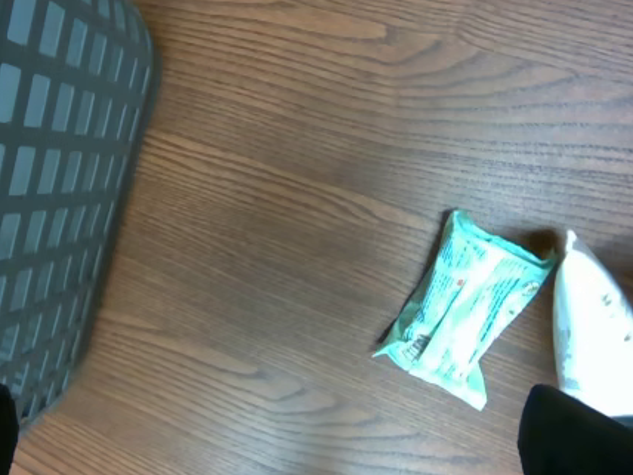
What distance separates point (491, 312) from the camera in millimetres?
356

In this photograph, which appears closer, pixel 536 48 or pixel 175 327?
pixel 536 48

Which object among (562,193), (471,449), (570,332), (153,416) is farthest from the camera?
(153,416)

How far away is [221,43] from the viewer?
37.9 cm

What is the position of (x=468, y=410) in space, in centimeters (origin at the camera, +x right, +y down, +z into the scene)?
(11.5, 13.3, 38.1)

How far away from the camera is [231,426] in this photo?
0.407 metres

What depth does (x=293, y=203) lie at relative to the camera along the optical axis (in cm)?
38.3

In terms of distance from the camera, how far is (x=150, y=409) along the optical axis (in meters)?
0.417

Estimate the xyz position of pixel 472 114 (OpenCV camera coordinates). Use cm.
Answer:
(11.1, -8.8, 36.1)

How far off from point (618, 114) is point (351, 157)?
0.593ft

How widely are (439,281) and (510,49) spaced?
0.171 m

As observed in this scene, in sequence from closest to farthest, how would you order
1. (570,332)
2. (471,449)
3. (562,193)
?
(570,332)
(562,193)
(471,449)

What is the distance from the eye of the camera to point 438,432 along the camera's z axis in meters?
0.385

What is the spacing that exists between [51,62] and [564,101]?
0.328 meters

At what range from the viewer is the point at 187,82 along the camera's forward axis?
38.5 cm

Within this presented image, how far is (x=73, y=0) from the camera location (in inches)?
9.09

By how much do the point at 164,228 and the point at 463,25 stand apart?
0.909ft

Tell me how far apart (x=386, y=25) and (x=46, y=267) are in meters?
0.295

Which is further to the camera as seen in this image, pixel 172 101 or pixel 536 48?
pixel 172 101

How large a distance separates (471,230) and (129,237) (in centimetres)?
27.6

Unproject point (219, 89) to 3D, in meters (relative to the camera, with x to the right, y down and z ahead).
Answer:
(-0.079, -0.119, 0.382)

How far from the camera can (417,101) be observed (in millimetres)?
365
